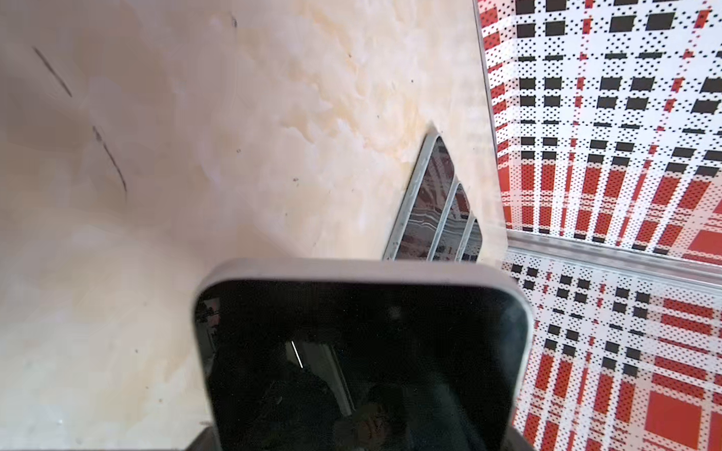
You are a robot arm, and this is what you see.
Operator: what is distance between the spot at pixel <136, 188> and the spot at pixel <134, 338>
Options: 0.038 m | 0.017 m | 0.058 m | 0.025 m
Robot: 0.058 m
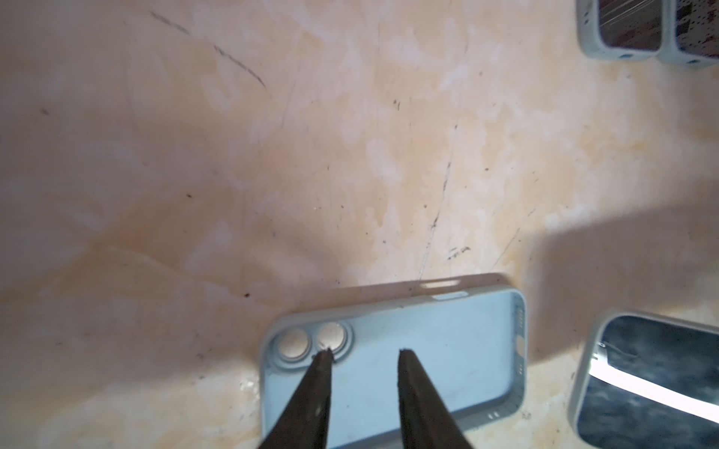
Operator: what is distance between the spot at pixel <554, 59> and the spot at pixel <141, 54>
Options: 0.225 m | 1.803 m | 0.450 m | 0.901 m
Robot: 0.225 m
